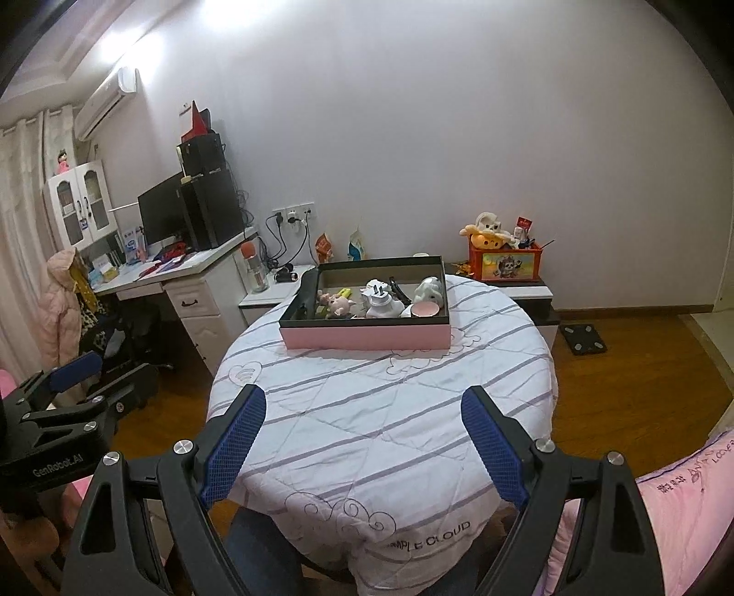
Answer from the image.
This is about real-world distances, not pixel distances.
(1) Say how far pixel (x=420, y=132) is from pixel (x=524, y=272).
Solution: My estimate is 31 inches.
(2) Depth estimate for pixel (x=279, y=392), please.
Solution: It's about 16 inches away.
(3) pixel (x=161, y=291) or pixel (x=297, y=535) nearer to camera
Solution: The closer one is pixel (x=297, y=535).
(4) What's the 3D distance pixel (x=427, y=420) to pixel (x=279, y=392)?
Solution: ~9 inches
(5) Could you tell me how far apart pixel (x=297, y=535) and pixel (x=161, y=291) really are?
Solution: About 52 inches.
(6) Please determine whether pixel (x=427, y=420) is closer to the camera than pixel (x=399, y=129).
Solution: yes
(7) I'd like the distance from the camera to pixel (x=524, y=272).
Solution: About 44 inches from the camera.
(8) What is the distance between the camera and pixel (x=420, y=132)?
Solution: It's 43 inches away.
